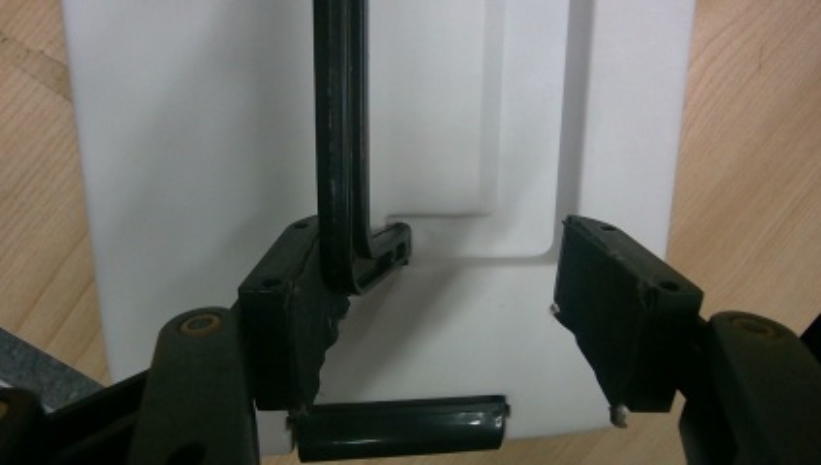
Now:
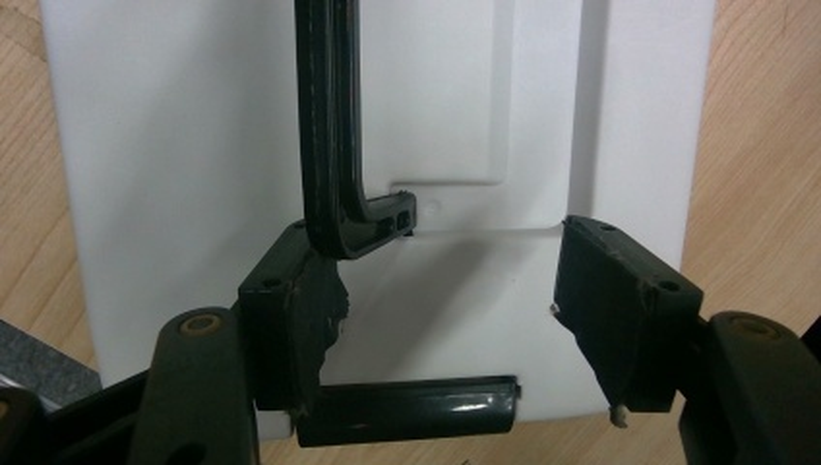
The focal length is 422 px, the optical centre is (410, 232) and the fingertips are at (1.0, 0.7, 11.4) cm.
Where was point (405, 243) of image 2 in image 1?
[402, 271]
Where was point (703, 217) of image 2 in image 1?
[685, 243]
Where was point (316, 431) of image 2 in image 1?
[315, 446]
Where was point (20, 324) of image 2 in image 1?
[34, 341]
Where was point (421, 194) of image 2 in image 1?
[415, 225]
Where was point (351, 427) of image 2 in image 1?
[348, 443]
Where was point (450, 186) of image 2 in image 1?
[443, 218]
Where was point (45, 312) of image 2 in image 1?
[61, 332]
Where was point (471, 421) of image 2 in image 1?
[463, 437]
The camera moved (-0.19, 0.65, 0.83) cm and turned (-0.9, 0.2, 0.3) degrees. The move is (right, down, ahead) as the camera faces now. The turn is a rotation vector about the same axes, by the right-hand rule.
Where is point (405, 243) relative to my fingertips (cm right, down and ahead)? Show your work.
Match in image 1: (402, 271)
Lens distortion: small
Corrected for the turn = (402, 271) rotated by (0.9, -0.2, -0.3) degrees = (401, 264)
Disparity in y = 264 - 243 = 21 px
Pixels from centre = 264 - 232 = 32 px
Depth = (focal length * move down - pixels from centre * move ahead) / disparity = (422 * 0.65 - 32 * 0.83) / 21 = (274.3 - 26.56) / 21 = 247.74 / 21 = 11.8 cm
Right of the camera = (x - centre x) * depth / focal length = (405 - 410) * 11.8 / 422 = -0.1 cm
Down from the camera = (y - centre y) * depth / focal length = (243 - 232) * 11.8 / 422 = 0.3 cm
Offset = (right, down, depth) - fingertips = (-0.1, 0.3, 11.8) - (1.0, 0.7, 11.4) = (-1.1, -0.4, 0.4) cm
Would closing now pinch that exact spot? maybe
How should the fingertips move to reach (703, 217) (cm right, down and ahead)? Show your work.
Match in image 1: (685, 243)
Lens distortion: small
Corrected for the turn = (685, 243) rotated by (0.9, -0.2, -0.3) degrees = (683, 235)
Disparity in x = 683 - 703 = -20 px
Pixels from centre = 683 - 410 = 273 px
Depth = (focal length * move right - pixels from centre * move ahead) / disparity = (422 * (-0.19) - 273 * 0.83) / (-20) = (-80.18 - 226.59) / (-20) = -306.77 / (-20) = 15.3 cm
Right of the camera = (x - centre x) * depth / focal length = (703 - 410) * 15.3 / 422 = 10.6 cm
Down from the camera = (y - centre y) * depth / focal length = (217 - 232) * 15.3 / 422 = -0.5 cm
Offset = (right, down, depth) - fingertips = (10.6, -0.5, 15.3) - (1.0, 0.7, 11.4) = (9.6, -1.2, 3.9) cm
Would closing now pinch that exact spot? no
